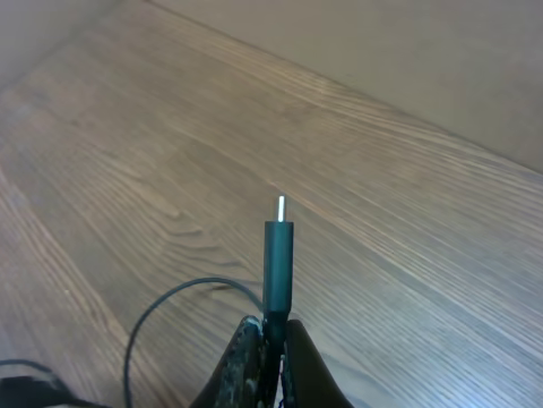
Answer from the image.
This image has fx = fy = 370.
depth of the spot at pixel (x=381, y=43)
I need it in cm.
Answer:
37.9 centimeters
How far from the spot at pixel (x=488, y=151) is the spot at pixel (x=369, y=99), in cm?
Answer:
14.9 centimeters
Would you say the spot at pixel (x=508, y=88) lies more than 40 centimeters from where the camera is?
Answer:
No
Checking: how far is the spot at pixel (x=15, y=183) from my camera right now, in cm?
Answer:
51.9 centimeters
Camera-to-spot at pixel (x=369, y=99) range, in cm?
Answer:
45.0 centimeters
Need the farther of the spot at pixel (x=195, y=160) and the spot at pixel (x=488, y=151) from the camera.
Answer:
The spot at pixel (x=195, y=160)
The spot at pixel (x=195, y=160) is how far from the spot at pixel (x=248, y=360), in cm?
Answer:
41.3 centimeters
